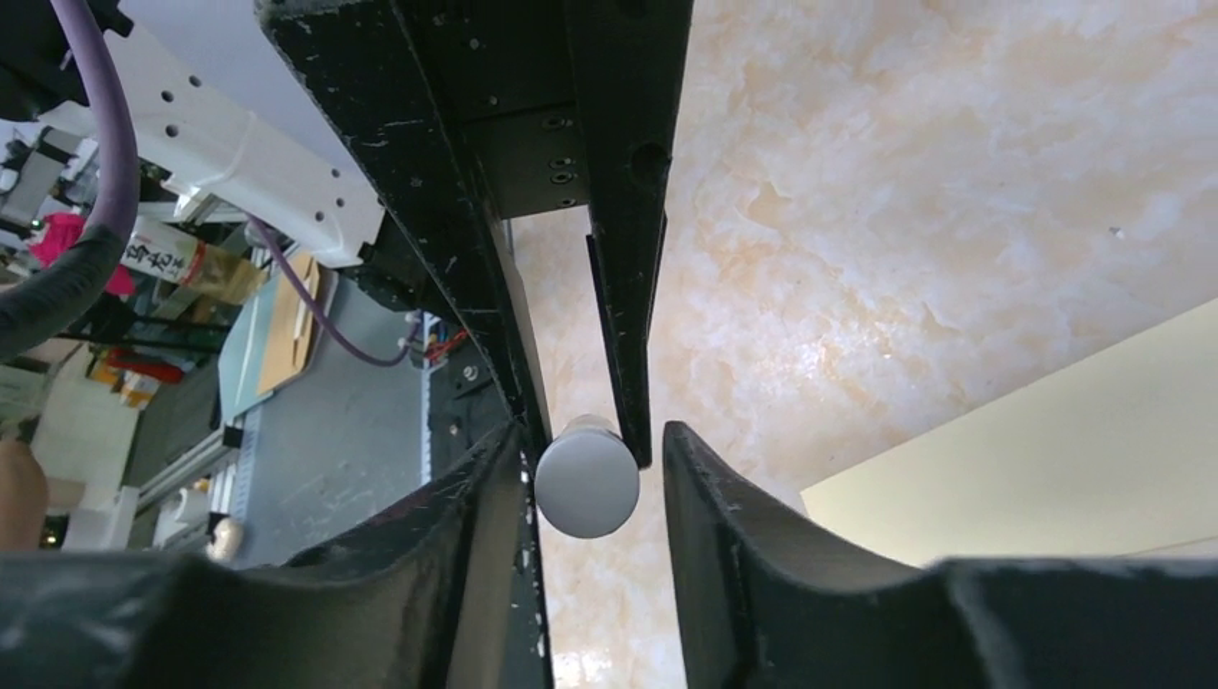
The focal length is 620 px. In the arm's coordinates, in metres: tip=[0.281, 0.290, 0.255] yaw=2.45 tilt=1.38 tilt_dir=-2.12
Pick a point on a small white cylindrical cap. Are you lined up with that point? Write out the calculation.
Small white cylindrical cap: pixel (585, 484)
Going straight down, the gripper lands at: (866, 554)
Offset right in the image ≈ 0.017 m (measured parallel to the ground, though from here the point appears left of the landing spot)
Offset up in the image ≈ -0.021 m (measured parallel to the ground, though from here the point appears above the landing spot)
Image right, in the arm's axes = (cos(yaw), sin(yaw)) = (cos(2.45), sin(2.45)) = (-0.770, 0.638)
Image up, in the arm's axes = (-sin(yaw), cos(yaw)) = (-0.638, -0.770)
Move = offset right × image right + offset up × image up = 0.017 × (-0.770, 0.638) + (-0.021) × (-0.638, -0.770) = (0.000, 0.027) m
Target = tip + move = (0.281, 0.290) + (0.000, 0.027) = (0.281, 0.317) m
Distance to move = √(0.000² + 0.027²) = 0.027 m
Lined up (within 0.02 m)? 0.027 ≥ 0.02, so no
